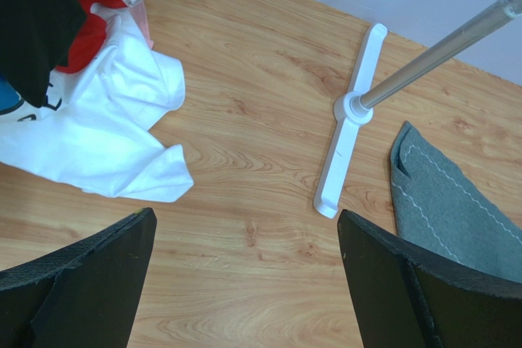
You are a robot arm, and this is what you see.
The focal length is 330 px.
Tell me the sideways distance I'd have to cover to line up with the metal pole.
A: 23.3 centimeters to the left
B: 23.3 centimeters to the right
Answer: B
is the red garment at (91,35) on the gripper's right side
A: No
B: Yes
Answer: A
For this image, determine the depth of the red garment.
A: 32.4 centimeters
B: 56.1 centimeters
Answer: A
